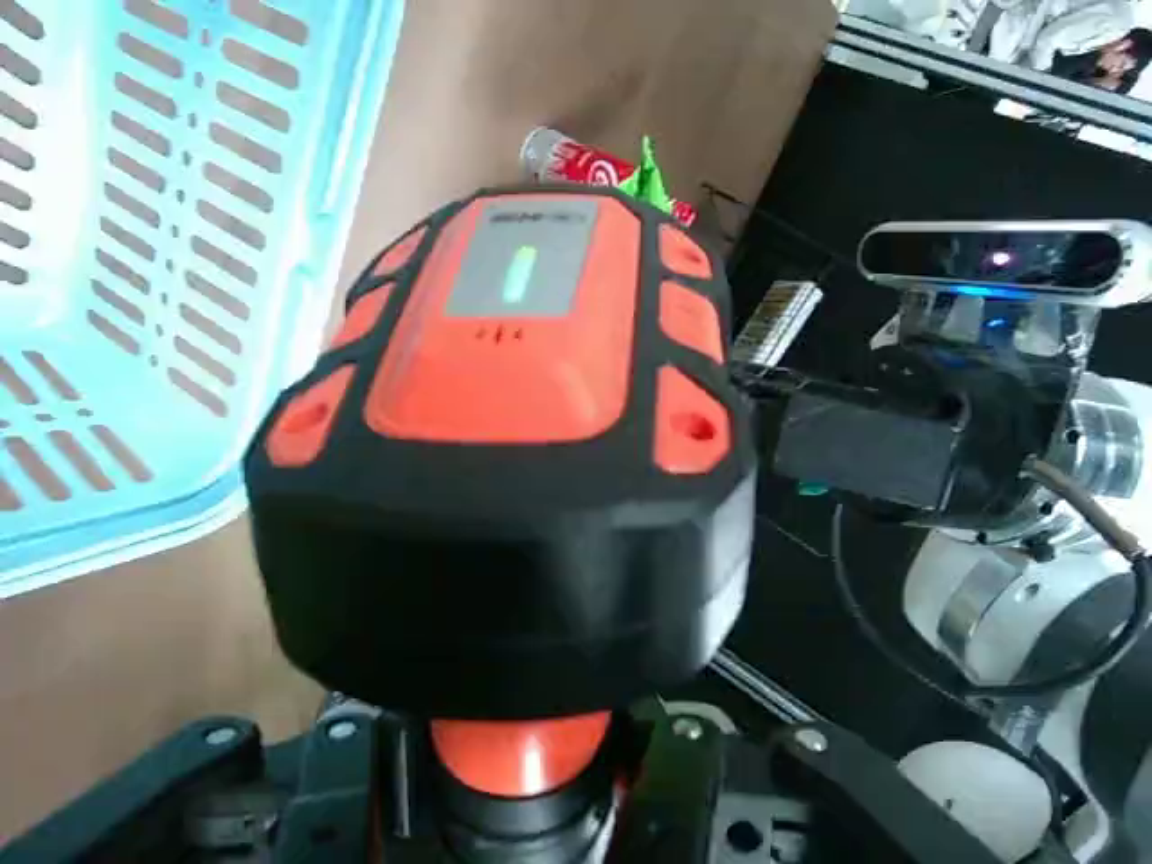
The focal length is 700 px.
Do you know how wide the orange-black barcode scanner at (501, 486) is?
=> roughly 2.2 in
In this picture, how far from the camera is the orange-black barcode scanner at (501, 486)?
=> roughly 2.8 in
